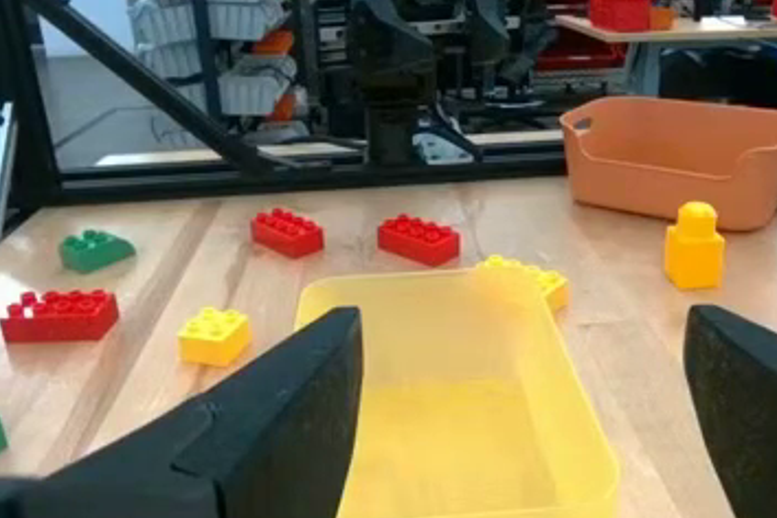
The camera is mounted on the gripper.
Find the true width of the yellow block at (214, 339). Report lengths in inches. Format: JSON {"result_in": 1.6}
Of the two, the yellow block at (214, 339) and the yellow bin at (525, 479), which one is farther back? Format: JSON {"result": "yellow block"}
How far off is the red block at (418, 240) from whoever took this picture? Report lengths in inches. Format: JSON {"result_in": 21.8}
